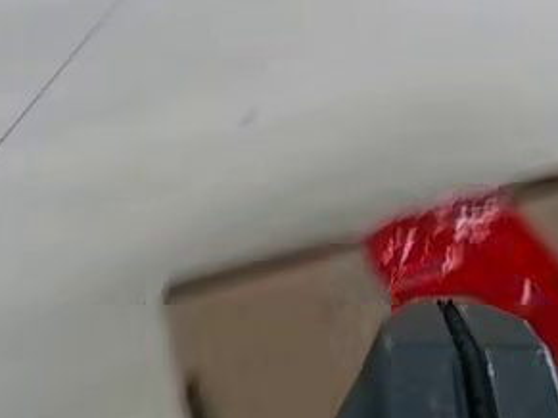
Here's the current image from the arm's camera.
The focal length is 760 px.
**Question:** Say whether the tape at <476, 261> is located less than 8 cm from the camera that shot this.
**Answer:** No

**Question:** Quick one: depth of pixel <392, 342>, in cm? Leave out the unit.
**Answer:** 7.3

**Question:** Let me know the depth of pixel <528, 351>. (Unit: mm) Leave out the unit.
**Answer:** 70

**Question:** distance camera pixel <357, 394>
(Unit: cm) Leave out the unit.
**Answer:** 7.0

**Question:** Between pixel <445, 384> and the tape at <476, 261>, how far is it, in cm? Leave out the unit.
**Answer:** 12.4

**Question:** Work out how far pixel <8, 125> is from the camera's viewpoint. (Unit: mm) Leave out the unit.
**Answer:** 410

